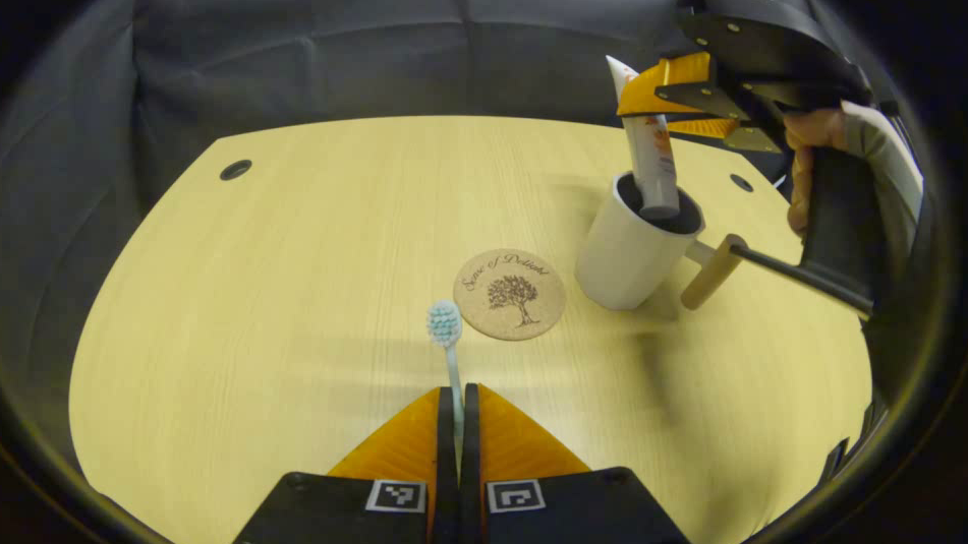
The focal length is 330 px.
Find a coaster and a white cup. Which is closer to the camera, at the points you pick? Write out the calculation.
Coaster: pixel (510, 293), depth ≈ 31.4 cm
White cup: pixel (618, 262), depth ≈ 26.1 cm
Comparison: 26.1 < 31.4
Answer: white cup
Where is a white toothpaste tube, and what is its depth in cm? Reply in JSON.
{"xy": [645, 123], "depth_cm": 22.4}
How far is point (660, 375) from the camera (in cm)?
24.6
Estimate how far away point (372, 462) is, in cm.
7.6
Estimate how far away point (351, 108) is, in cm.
71.4
